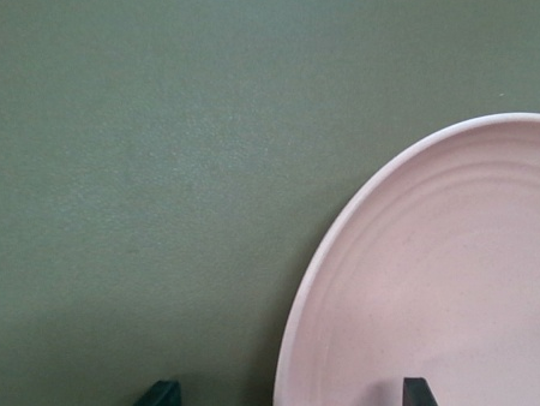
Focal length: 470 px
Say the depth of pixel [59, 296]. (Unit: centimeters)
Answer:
About 14.6 cm.
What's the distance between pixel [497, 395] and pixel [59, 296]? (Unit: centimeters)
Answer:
About 15.9 cm.
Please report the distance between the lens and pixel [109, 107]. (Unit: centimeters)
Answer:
About 15.6 cm.
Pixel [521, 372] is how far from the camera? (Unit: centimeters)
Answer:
About 17.1 cm.
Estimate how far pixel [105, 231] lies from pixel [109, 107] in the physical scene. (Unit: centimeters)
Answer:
About 4.0 cm.
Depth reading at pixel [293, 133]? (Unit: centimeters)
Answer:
About 16.8 cm.
